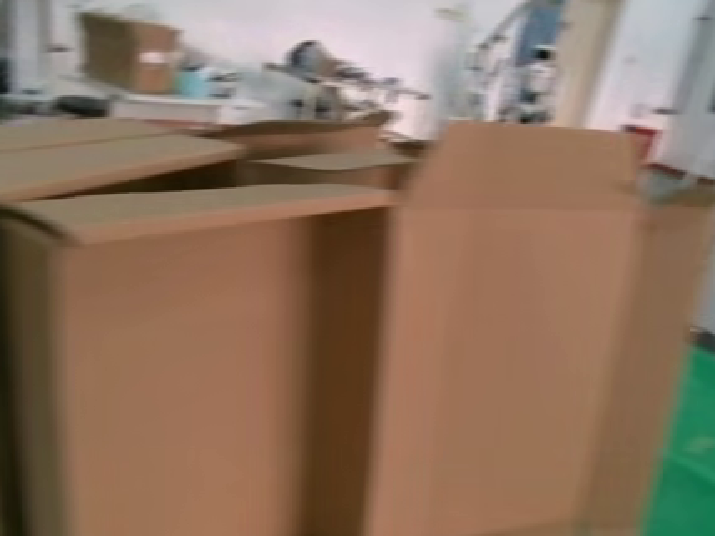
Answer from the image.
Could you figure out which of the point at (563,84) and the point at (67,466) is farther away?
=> point at (563,84)
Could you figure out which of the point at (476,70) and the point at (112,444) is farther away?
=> point at (476,70)
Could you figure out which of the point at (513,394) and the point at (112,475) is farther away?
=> point at (513,394)
